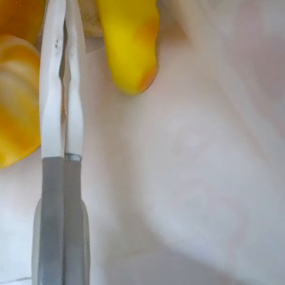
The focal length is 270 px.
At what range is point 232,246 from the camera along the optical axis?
5.73 inches

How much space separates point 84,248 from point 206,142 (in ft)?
0.359

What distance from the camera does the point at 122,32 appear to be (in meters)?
0.168

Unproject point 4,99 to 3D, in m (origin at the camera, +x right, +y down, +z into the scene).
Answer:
(-0.083, -0.025, 0.150)

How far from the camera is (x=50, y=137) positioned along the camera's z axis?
8.4cm

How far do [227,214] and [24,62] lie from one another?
0.456 ft

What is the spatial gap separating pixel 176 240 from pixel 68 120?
90 millimetres

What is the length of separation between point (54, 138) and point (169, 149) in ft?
0.321

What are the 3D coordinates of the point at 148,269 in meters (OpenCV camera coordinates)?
(0.002, 0.061, 0.143)

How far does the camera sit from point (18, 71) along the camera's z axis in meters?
0.154

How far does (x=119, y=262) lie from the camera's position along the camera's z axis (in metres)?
0.146

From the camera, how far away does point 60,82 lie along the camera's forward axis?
0.090 metres

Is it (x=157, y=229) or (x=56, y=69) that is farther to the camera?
(x=157, y=229)

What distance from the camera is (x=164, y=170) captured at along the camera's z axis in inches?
6.55

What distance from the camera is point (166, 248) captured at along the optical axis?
0.147 m

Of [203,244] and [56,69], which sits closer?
[56,69]

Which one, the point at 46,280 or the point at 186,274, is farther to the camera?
the point at 186,274

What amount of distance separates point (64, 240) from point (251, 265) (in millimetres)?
99

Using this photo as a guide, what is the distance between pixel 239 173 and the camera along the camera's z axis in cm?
16.2

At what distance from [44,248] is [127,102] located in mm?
131

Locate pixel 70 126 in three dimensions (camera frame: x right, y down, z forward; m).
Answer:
(-0.025, -0.005, 0.089)
